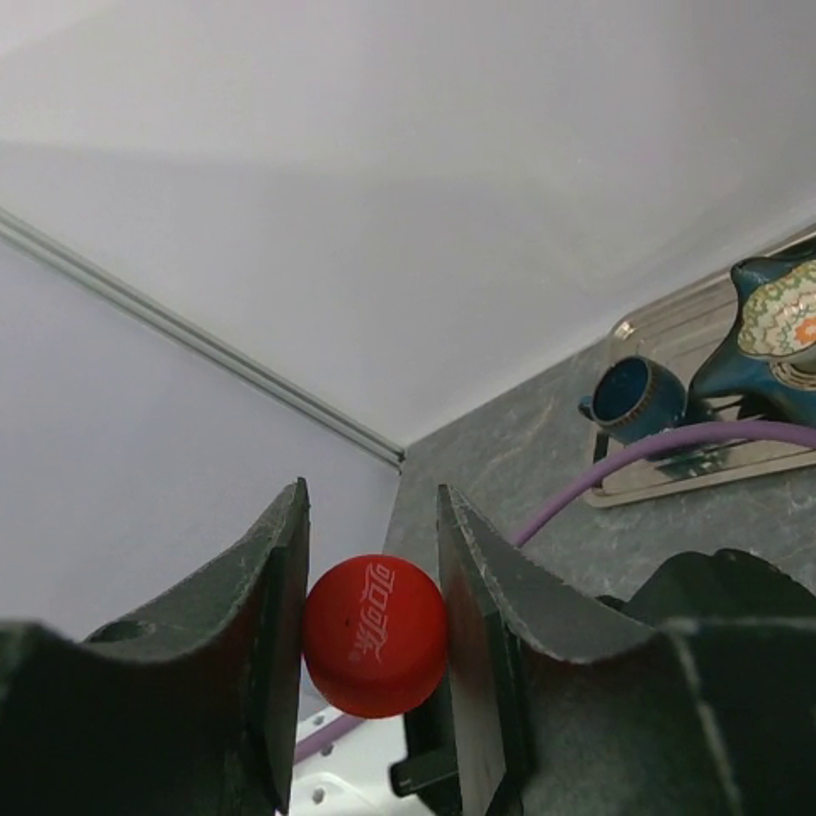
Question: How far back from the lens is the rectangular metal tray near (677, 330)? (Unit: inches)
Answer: Around 28.5in.

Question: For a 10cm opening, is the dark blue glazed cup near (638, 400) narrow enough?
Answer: Yes.

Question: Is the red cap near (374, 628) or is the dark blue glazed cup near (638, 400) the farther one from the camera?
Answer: Farther: the dark blue glazed cup

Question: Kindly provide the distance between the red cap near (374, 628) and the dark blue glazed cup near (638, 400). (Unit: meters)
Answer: About 0.605m apart.

